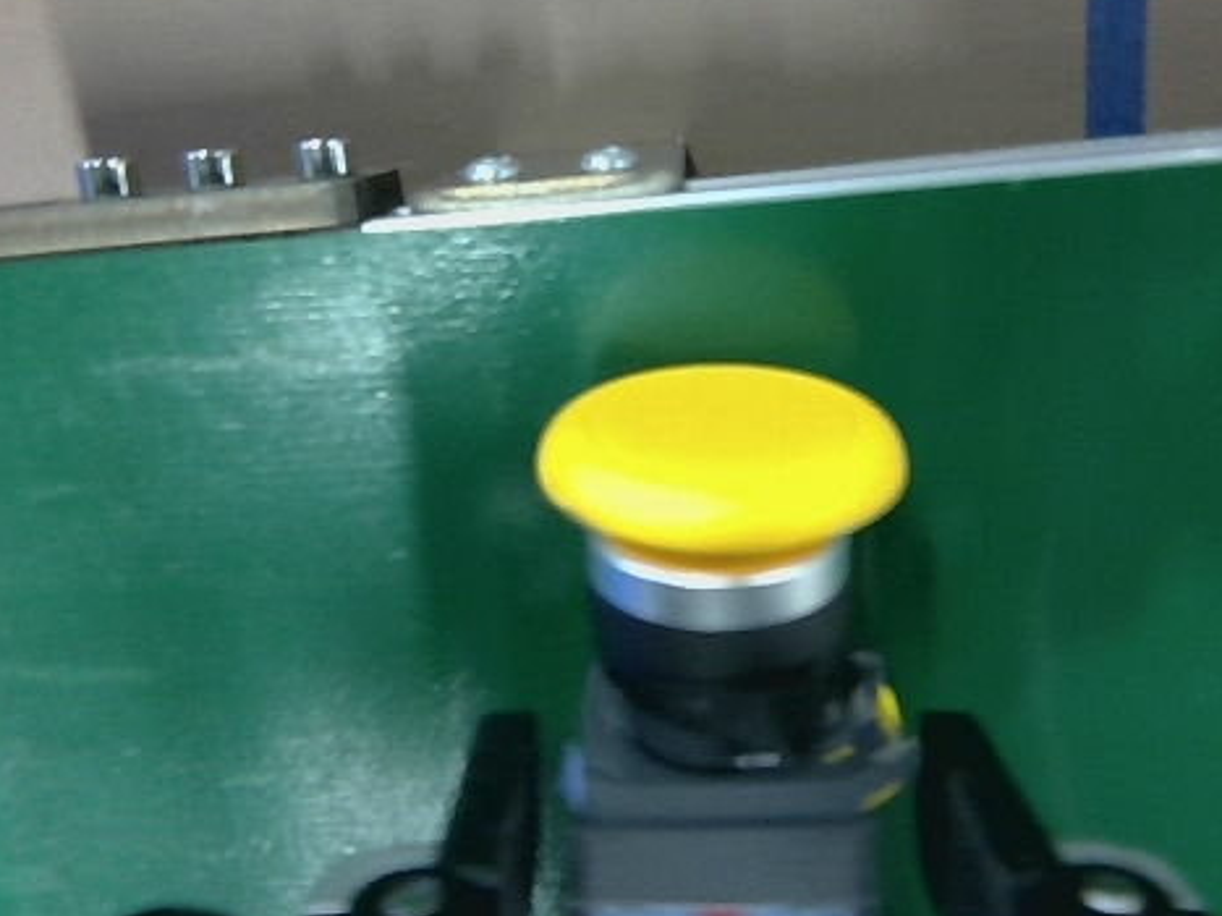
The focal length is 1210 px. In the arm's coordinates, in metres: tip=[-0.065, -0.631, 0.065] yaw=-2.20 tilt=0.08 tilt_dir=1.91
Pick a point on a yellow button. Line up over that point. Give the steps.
Yellow button: pixel (723, 456)
Going straight down, the gripper lands at: (744, 777)
Gap right in the picture: about -0.003 m
Gap up in the picture: about 0.050 m
Picture right, in the arm's axes = (cos(yaw), sin(yaw)) = (cos(-2.20), sin(-2.20)) = (-0.589, -0.808)
Picture up, in the arm's axes = (-sin(yaw), cos(yaw)) = (0.808, -0.589)
Move = gap right * picture right + gap up * picture up = -0.003 * (-0.589, -0.808) + 0.050 * (0.808, -0.589) = (0.042, -0.027) m
Target = tip + move = (-0.065, -0.631) + (0.042, -0.027) = (-0.023, -0.658) m
Length of the move = sqrt(0.042^2 + (-0.027)^2) = 0.050 m
Lined up before the move (within 0.02 m)? 0.050 >= 0.02, so no
